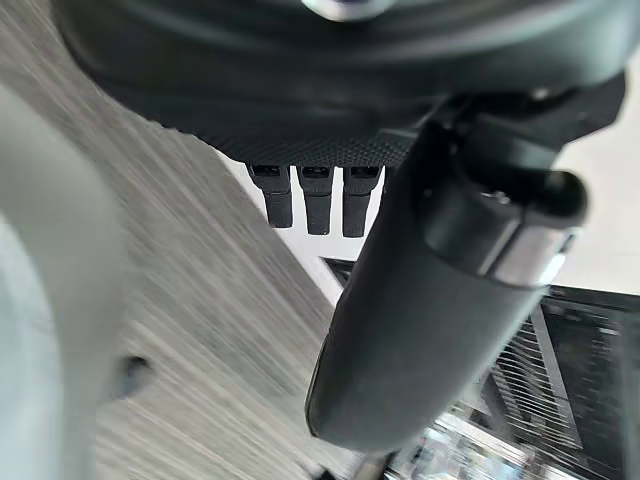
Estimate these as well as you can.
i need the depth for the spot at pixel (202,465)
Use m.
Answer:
0.692 meters
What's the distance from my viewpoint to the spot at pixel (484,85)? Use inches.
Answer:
1.7 inches
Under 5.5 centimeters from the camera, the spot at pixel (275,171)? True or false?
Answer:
False
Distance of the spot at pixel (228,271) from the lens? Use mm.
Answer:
697 millimeters
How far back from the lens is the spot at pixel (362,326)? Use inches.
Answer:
2.4 inches
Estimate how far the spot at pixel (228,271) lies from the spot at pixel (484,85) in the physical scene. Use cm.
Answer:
71.1 centimeters
